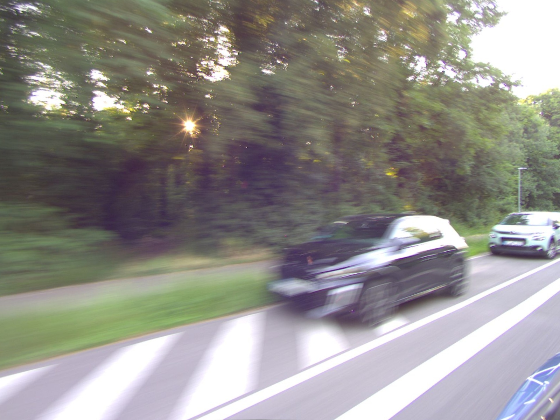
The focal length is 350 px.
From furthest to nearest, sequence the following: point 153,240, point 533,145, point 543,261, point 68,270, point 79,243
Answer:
point 533,145 → point 153,240 → point 543,261 → point 79,243 → point 68,270

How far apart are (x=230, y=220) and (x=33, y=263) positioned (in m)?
5.73

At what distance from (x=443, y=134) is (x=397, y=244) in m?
20.1

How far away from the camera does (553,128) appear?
162 feet

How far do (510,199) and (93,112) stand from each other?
36.3m

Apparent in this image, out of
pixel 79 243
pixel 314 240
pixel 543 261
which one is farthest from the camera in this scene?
pixel 543 261

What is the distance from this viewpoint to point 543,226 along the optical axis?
37.7 ft

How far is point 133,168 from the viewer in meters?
16.7

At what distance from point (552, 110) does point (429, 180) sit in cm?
3587

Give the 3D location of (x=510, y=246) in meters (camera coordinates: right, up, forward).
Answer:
(7.44, -1.13, 11.75)

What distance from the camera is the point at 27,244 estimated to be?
722 cm

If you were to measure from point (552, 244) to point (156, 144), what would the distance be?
53.4 ft

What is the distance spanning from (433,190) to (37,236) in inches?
1013

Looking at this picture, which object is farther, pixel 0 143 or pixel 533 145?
pixel 533 145

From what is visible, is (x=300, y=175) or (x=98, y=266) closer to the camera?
(x=98, y=266)

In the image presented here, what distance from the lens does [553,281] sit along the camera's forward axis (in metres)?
7.66

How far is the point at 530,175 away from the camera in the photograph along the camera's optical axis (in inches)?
1393

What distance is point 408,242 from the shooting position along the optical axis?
519 cm

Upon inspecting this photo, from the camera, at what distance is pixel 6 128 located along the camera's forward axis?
7.60 meters

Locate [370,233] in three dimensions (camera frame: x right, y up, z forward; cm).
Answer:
(166, -42, 658)

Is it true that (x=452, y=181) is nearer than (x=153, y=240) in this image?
No

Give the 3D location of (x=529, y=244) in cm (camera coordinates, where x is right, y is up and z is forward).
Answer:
(787, -105, 1150)

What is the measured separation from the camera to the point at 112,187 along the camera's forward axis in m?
15.5
